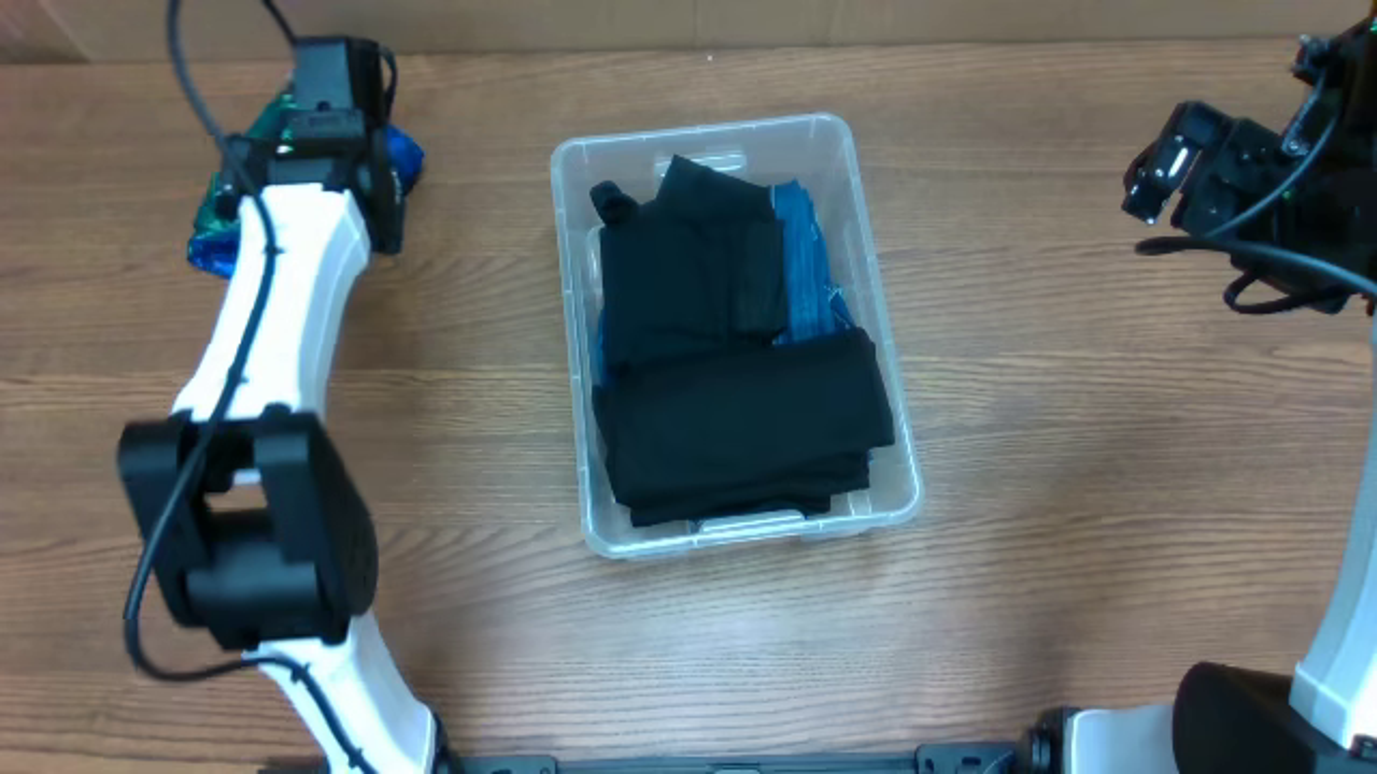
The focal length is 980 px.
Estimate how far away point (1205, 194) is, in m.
0.532
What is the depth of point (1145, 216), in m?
0.561
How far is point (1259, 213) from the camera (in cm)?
51.0
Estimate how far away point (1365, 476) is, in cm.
41.1
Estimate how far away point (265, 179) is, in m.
0.586
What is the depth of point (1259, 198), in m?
0.512
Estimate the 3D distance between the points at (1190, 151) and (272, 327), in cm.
50.8
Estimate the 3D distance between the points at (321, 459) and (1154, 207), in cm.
47.1
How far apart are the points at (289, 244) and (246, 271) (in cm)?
2.8
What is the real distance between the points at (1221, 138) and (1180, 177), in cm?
3.0
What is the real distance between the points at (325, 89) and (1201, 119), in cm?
53.5
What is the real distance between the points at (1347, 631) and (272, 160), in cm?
60.8
